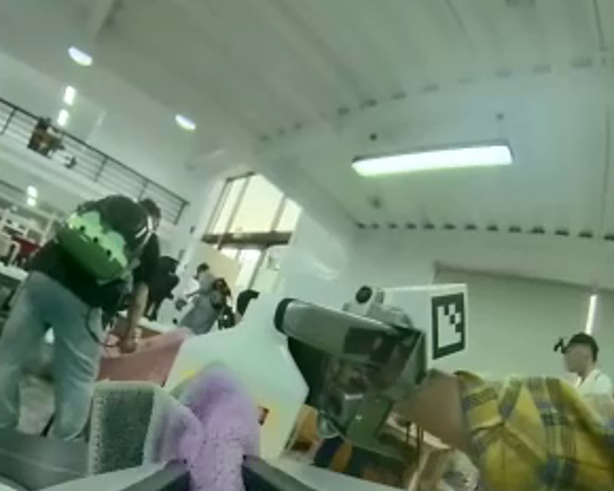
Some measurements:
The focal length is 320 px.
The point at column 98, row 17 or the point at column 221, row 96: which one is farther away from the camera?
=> the point at column 221, row 96
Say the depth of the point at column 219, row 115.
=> 3.15 m
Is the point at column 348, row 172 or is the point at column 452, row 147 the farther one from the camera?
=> the point at column 348, row 172
